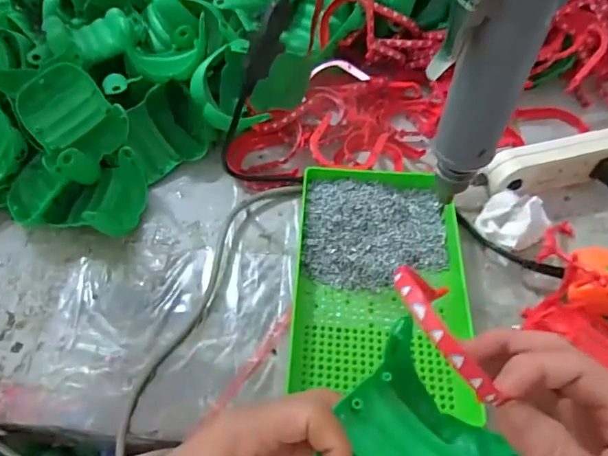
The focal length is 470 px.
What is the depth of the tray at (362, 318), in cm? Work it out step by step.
Edges: (347, 169), (347, 392)
Real size ~ 20.5 cm
Apparent size = 392 - 169 = 223 px
Depth = focal length * real size / apparent size = 470 * 20.5 / 223 = 43.2 cm
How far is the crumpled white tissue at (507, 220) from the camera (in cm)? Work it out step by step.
Edges: (486, 201), (542, 237)
Real size ~ 6.5 cm
Apparent size = sqrt((542 - 486)**2 + (237 - 201)**2) = 67 px
Depth = focal length * real size / apparent size = 470 * 6.5 / 67 = 45.6 cm
